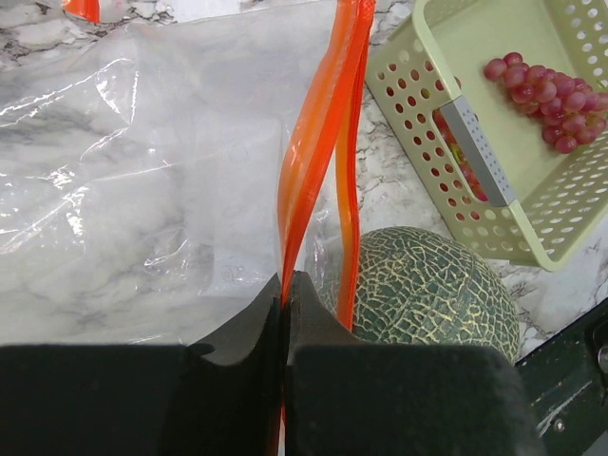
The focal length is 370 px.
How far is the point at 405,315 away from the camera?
178 mm

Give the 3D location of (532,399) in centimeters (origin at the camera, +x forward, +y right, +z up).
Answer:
(36.1, 22.0, -16.3)

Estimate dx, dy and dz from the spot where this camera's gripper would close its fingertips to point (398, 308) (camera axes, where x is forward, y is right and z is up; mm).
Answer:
(31, 51, -18)

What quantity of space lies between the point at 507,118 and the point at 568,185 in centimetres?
8.6

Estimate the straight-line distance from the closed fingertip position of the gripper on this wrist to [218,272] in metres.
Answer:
0.11

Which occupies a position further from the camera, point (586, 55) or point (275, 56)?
point (586, 55)

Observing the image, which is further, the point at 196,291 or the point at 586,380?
the point at 586,380

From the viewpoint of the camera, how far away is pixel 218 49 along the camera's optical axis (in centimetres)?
25.7

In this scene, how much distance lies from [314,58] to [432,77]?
0.10 meters

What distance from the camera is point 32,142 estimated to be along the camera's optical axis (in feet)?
0.69

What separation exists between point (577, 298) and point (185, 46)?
17.68 inches

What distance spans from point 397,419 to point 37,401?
0.03 m

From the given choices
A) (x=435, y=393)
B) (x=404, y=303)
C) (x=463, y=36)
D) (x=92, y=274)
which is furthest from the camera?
(x=463, y=36)

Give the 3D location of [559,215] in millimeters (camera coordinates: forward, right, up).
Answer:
(313, 213, 15)

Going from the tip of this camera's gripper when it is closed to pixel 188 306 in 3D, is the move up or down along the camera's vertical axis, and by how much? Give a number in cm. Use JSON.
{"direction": "down", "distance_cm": 2.8}

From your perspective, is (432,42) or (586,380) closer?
(432,42)

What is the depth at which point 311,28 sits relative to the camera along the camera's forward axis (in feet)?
0.95

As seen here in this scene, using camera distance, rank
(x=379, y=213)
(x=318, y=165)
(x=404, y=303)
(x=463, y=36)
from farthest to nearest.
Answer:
(x=463, y=36)
(x=379, y=213)
(x=404, y=303)
(x=318, y=165)

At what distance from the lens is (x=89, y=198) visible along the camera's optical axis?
0.22 metres

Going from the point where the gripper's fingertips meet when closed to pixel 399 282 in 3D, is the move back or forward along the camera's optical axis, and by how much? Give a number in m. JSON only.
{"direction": "forward", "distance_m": 0.034}

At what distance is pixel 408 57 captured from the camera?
0.25m

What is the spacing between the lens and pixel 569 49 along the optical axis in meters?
0.41

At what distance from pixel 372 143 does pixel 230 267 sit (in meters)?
0.15

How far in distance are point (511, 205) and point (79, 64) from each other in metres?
0.29

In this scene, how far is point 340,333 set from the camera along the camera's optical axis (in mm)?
84

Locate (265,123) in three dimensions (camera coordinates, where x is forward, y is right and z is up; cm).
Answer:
(26.8, -3.0, 7.9)

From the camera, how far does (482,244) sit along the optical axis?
30.3cm
